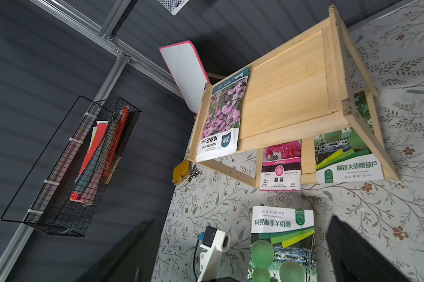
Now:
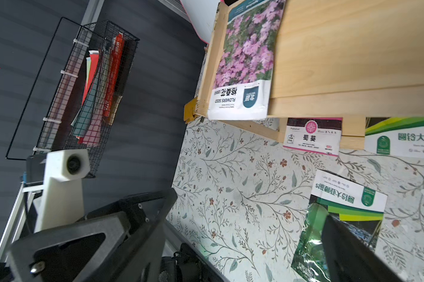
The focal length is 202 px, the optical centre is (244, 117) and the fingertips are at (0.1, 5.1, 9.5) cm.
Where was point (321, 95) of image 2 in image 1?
[267, 132]
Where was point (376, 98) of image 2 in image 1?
[292, 129]
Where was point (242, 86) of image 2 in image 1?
[220, 134]
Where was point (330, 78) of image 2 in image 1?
[271, 122]
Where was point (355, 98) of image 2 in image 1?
[283, 131]
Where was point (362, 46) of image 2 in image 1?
[285, 103]
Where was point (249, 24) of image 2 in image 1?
[225, 95]
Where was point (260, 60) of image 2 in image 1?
[232, 116]
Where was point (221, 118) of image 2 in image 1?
[205, 159]
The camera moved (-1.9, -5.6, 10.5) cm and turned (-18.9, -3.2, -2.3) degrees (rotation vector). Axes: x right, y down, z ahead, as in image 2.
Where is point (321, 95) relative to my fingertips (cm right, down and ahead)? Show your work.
Same point in image 1: (267, 132)
Lens distortion: small
Without the rotation = (267, 132) rotated by (18.9, 3.2, 2.3) degrees = (280, 65)
Parallax in x = 280 - 321 = -41 px
Pixels from centre = 280 - 244 = 36 px
Depth = (focal length * move right - pixels from centre * move ahead) / parallax = (202 * (-1.9) - 36 * 10.5) / (-41) = (-383.8 - 378) / (-41) = -761.8 / (-41) = 18.6 cm
Right of the camera = (x - centre x) * depth / focal length = (321 - 244) * 18.6 / 202 = 7.1 cm
Down from the camera = (y - centre y) * depth / focal length = (95 - 117) * 18.6 / 202 = -2.0 cm
From the fingertips = (right, down, depth) - fingertips = (7.1, -2.0, 18.6) - (0.1, 5.1, 9.5) = (7.0, -7.1, 9.1) cm
If I closed now, would that point be between the fingertips? no
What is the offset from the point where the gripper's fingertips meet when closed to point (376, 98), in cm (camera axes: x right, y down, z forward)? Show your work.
Same point in image 1: (292, 129)
Lens distortion: small
Without the rotation = (292, 129) rotated by (18.9, 3.2, 2.3) degrees = (307, 63)
Parallax in x = 307 - 376 = -69 px
Pixels from centre = 307 - 244 = 63 px
Depth = (focal length * move right - pixels from centre * move ahead) / parallax = (202 * (-1.9) - 63 * 10.5) / (-69) = (-383.8 - 661.5) / (-69) = -1045.3 / (-69) = 15.1 cm
Right of the camera = (x - centre x) * depth / focal length = (376 - 244) * 15.1 / 202 = 9.9 cm
Down from the camera = (y - centre y) * depth / focal length = (98 - 117) * 15.1 / 202 = -1.4 cm
From the fingertips = (right, down, depth) - fingertips = (9.9, -1.4, 15.1) - (0.1, 5.1, 9.5) = (9.8, -6.5, 5.6) cm
If I closed now, would that point be between the fingertips? no
